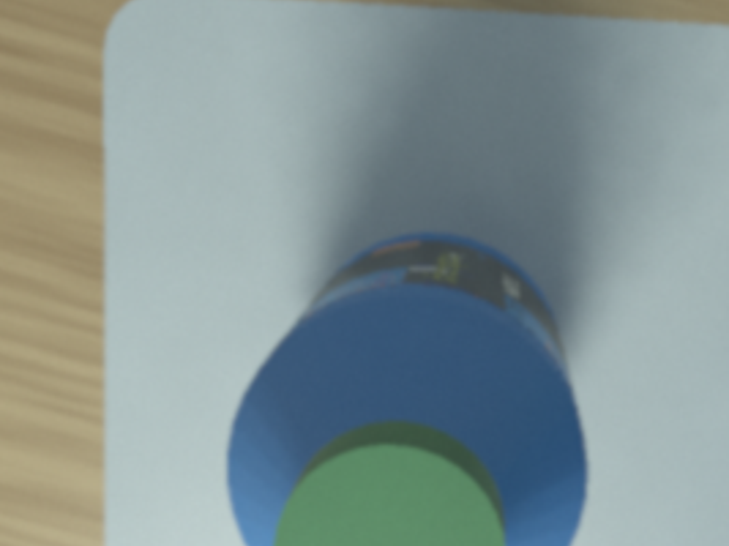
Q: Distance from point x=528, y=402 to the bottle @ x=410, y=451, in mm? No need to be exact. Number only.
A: 34
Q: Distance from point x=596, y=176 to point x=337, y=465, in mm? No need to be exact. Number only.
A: 135
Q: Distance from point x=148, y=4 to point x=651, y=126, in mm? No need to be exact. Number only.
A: 106
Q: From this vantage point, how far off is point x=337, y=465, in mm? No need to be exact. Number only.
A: 179
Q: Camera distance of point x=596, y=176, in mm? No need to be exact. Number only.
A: 295
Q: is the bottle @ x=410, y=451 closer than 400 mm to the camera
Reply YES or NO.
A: YES
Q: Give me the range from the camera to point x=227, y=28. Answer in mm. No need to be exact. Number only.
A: 298
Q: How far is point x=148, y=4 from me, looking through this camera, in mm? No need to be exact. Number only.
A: 299
